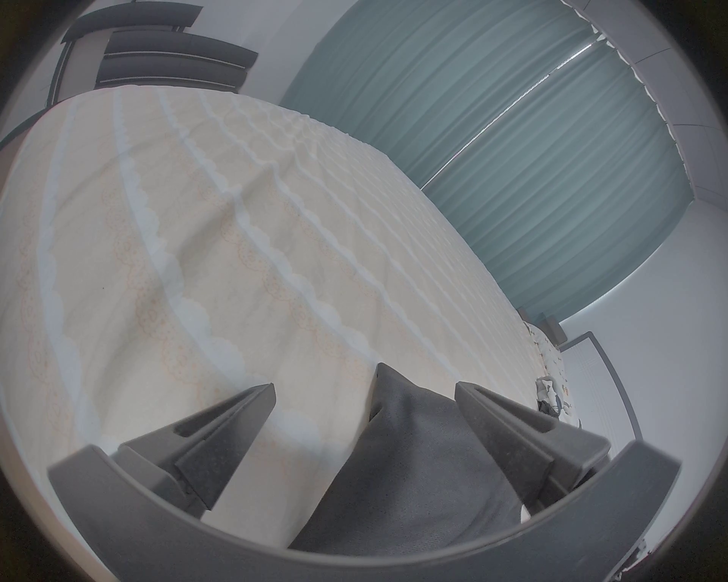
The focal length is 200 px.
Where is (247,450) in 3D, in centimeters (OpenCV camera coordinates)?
(-4.9, 6.8, 6.2)

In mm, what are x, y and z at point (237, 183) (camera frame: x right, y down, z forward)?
(-117, -100, 150)

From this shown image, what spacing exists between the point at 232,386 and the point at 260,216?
13.3cm

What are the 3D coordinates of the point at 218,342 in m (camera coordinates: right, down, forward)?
(-0.076, 0.027, 0.088)

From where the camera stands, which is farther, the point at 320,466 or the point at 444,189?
the point at 444,189

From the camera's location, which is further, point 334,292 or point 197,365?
point 334,292

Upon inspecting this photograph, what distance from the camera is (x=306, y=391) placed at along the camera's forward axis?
4.14 inches

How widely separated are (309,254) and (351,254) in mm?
56

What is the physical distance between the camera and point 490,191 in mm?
1180

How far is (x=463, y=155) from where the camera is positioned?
114.2 cm

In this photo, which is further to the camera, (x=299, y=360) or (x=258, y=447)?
(x=299, y=360)

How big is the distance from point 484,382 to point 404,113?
1717mm

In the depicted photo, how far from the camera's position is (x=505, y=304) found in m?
0.903

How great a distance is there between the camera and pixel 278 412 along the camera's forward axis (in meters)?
0.088

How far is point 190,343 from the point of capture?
3.03 inches

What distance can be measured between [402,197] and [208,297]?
0.598 m

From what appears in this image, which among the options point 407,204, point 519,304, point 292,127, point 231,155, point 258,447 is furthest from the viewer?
point 519,304

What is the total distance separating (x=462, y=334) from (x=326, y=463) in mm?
278

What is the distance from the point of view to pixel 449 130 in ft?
3.569

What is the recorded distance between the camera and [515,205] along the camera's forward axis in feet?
3.749

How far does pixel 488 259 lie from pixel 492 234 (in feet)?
0.671

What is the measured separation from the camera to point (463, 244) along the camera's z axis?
3.061 feet

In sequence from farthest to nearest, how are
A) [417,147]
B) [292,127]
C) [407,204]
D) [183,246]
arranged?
[417,147] > [407,204] > [292,127] > [183,246]
